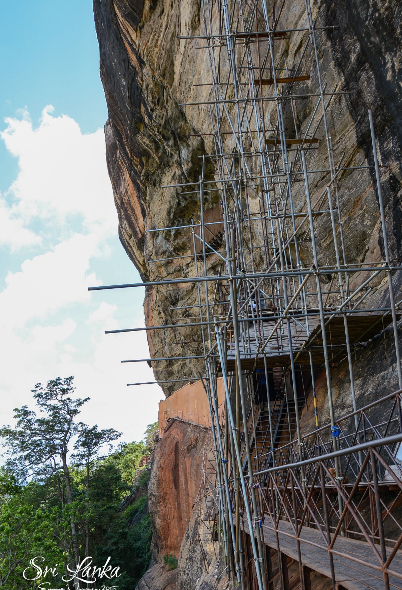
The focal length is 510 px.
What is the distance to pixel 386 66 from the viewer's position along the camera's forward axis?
30.3 feet

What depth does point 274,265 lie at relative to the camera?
10694 mm

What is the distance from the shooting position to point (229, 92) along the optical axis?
15.5 metres

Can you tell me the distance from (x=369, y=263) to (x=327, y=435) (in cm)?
311

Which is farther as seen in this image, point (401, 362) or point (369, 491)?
point (401, 362)

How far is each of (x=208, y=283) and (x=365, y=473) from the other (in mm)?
16087

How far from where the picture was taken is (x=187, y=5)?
17446 mm

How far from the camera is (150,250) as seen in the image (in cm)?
2559

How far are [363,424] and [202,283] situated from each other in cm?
1744

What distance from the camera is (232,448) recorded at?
744 cm

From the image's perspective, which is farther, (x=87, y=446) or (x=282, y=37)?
(x=87, y=446)

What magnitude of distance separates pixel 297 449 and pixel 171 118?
15141 millimetres

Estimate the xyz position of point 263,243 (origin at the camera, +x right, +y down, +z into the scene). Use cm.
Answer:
(192, -157, 1578)

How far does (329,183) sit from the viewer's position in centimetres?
1052

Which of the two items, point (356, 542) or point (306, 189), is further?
point (306, 189)

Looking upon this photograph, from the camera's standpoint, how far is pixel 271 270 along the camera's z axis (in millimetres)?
13269

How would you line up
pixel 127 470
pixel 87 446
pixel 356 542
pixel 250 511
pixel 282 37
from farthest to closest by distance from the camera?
1. pixel 127 470
2. pixel 87 446
3. pixel 282 37
4. pixel 250 511
5. pixel 356 542

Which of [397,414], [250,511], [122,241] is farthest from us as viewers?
[122,241]

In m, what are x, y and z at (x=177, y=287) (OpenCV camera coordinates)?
(-1.15, -0.36, 25.03)

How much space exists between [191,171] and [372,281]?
1311cm

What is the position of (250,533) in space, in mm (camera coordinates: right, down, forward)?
(533, 2548, 5426)

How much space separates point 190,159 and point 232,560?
1638cm

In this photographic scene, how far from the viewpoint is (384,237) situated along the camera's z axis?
272 inches
